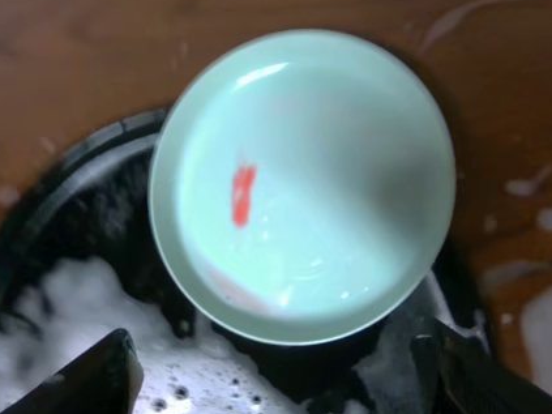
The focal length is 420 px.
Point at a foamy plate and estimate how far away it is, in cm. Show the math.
Pixel: (303, 186)
Edge pixels: (302, 30), (302, 344)
Size in the image = 344 - 30 = 314 px
Physical size ~ 19.5 cm
Depth = focal length * physical size / size in the image = 420 * 19.5 / 314 = 26.1 cm
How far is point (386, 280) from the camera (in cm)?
25.0
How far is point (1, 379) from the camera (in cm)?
29.3
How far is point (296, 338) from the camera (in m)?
0.247
